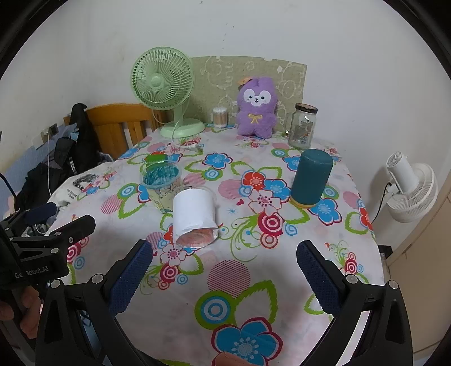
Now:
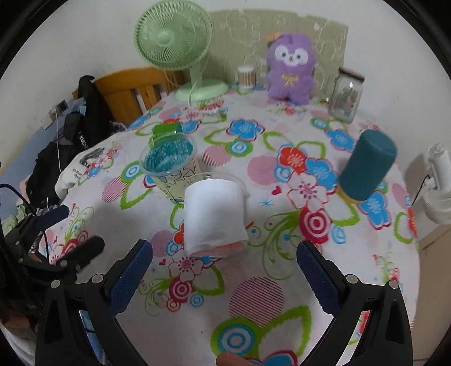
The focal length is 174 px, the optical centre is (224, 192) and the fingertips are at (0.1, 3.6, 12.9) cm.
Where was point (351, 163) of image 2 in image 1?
[296, 177]
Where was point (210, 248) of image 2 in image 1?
[192, 241]
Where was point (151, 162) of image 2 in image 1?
[147, 181]
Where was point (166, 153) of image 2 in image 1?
[157, 175]
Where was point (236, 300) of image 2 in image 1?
[213, 277]
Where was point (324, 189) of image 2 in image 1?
[278, 200]
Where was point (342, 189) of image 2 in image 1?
[293, 198]
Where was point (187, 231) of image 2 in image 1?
[175, 229]
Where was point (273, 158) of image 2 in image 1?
[238, 180]
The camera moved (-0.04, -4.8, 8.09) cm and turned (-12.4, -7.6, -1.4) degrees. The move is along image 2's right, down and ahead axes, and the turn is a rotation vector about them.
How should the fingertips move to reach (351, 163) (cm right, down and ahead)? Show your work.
In image 1: (296, 177)
Lens distortion: too large to triangulate
Depth by eye: about 19.2 cm
Right of the camera: about 17.6 cm
Down from the camera: about -4.0 cm
From the fingertips = (right, down, depth) - fingertips = (17.6, -4.0, 19.2) - (0.1, 3.6, 12.9) = (17.5, -7.6, 6.3) cm
Between the fingers? no
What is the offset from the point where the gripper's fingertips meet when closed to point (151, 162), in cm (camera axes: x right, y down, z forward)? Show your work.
In image 1: (147, 181)
Lens distortion: too large to triangulate
Depth by eye: about 22.2 cm
Right of the camera: about -10.0 cm
Down from the camera: about -4.0 cm
From the fingertips = (right, down, depth) - fingertips = (-10.0, -4.0, 22.2) - (0.1, 3.6, 12.9) = (-10.1, -7.6, 9.3) cm
Between the fingers? no
